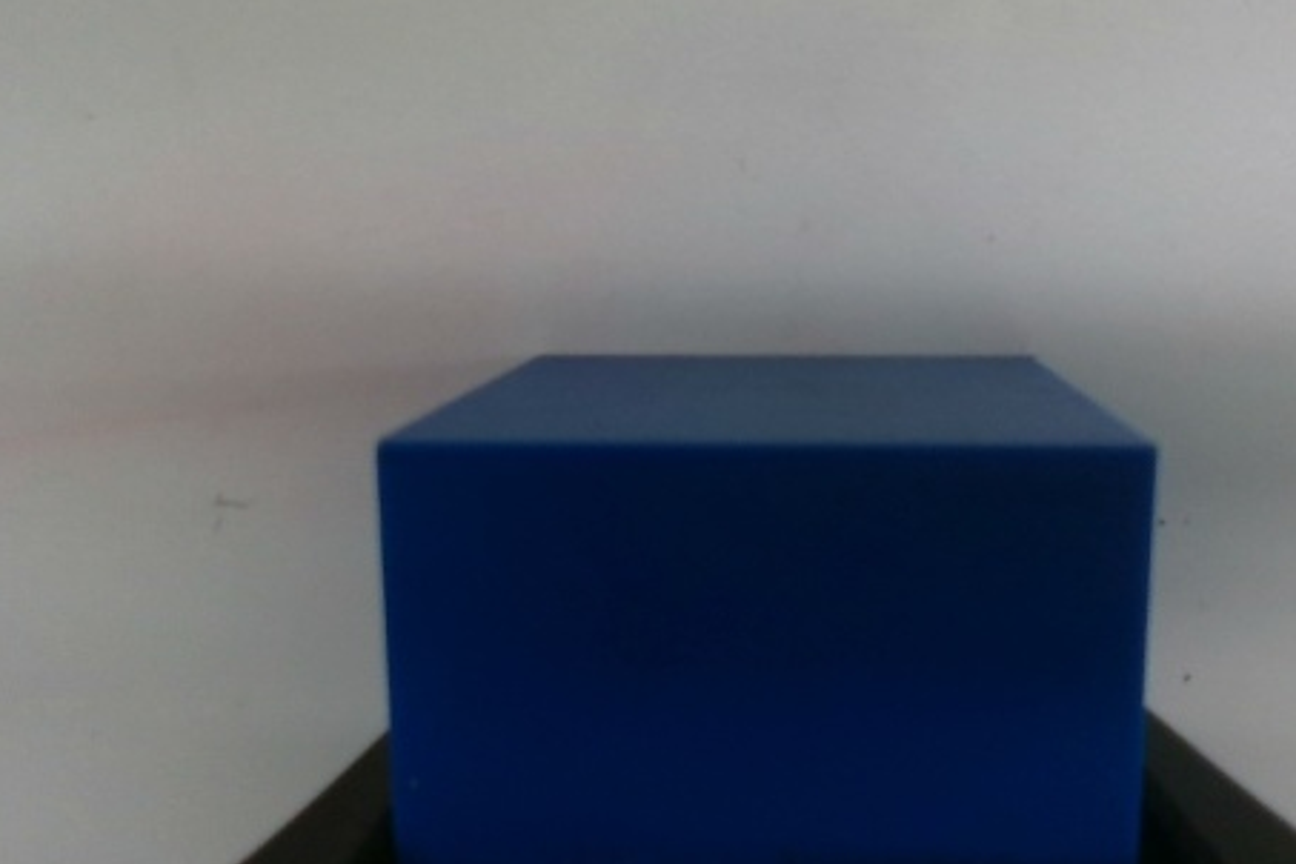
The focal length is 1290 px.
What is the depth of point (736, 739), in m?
0.091
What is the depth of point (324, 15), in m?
0.131
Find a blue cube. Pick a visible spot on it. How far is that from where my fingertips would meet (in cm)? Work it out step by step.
Where the fingertips would meet: pixel (790, 796), depth ≈ 11.9 cm
Blue cube: pixel (768, 642), depth ≈ 9.0 cm
Forward = object depth - fingertip depth = 9.0 - 11.9 = -2.9 cm
Right of the fingertips ≈ -0.3 cm
Down from the fingertips ≈ -1.9 cm
Distance = √(forward² + right² + down²) = √((-2.9)² + (-0.3)² + (-1.9)²) = 3.5 cm
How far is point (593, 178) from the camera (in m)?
0.132
